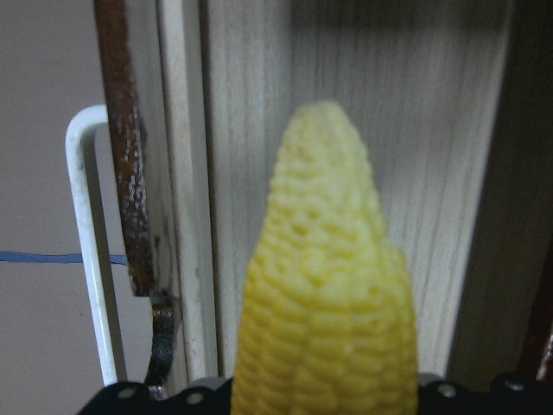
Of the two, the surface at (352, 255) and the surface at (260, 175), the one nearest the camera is the surface at (352, 255).
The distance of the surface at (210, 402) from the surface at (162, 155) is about 6.8 cm.
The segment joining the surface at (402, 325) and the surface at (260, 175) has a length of 7.1 cm.
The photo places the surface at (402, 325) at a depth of 10.4 cm.
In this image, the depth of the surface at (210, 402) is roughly 11.0 cm.
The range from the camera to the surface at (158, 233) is 10.7 cm.
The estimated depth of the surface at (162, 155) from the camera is 10.7 cm.
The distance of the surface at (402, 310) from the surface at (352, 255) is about 2.1 cm.
